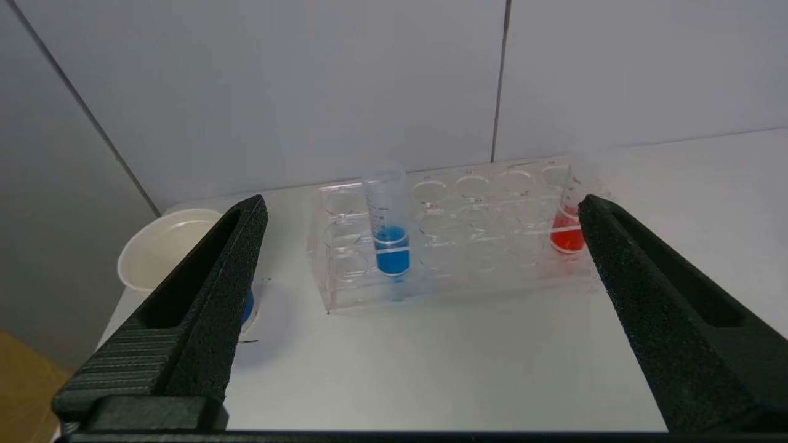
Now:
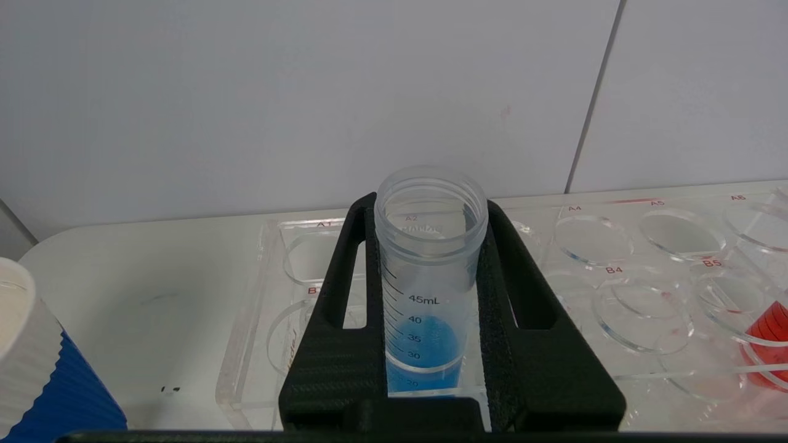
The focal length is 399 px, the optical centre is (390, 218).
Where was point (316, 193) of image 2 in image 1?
[332, 170]
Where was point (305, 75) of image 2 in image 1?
[322, 101]
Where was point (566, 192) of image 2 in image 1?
[492, 161]
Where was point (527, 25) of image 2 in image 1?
[450, 66]
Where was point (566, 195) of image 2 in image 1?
[489, 164]
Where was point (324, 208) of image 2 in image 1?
[338, 180]
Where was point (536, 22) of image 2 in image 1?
[455, 64]
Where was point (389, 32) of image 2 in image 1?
[370, 75]
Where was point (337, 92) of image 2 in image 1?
[342, 110]
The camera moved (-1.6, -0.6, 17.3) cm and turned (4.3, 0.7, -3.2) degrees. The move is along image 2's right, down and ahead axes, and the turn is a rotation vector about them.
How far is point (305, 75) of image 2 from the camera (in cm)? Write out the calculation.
In image 1: (322, 101)
Lens distortion: small
With the camera's turn undone = (322, 101) rotated by (-4.3, -0.7, 3.2) degrees = (324, 129)
Shift in y = 129 - 75 = 54 px
Pixels from centre = 129 - 218 = -89 px
Depth = (focal length * move down - pixels from centre * move ahead) / shift = (399 * (-0.6) - (-89) * 17.3) / 54 = (-239.4 - (-1539.7)) / 54 = 1300.3 / 54 = 24.1 cm
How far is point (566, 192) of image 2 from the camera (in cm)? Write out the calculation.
In image 1: (492, 161)
Lens distortion: small
With the camera's turn undone = (492, 161) rotated by (-4.3, -0.7, 3.2) degrees = (488, 197)
Shift in x = 488 - 566 = -78 px
Pixels from centre = 488 - 390 = 98 px
Depth = (focal length * move right - pixels from centre * move ahead) / shift = (399 * (-1.6) - 98 * 17.3) / (-78) = (-638.4 - 1695.4) / (-78) = -2333.8 / (-78) = 29.9 cm
